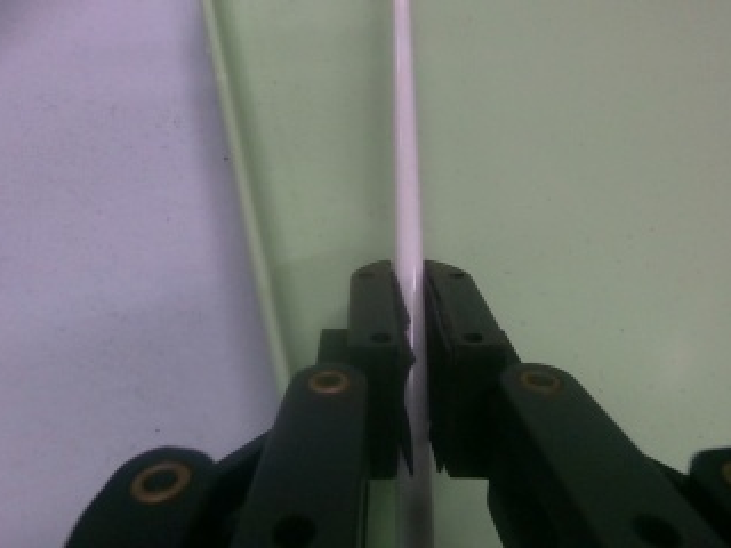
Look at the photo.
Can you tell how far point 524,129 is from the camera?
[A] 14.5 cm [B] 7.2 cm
A
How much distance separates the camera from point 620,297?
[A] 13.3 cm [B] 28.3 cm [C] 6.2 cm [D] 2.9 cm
A
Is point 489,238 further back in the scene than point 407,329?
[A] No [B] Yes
B
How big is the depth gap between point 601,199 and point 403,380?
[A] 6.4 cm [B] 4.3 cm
A
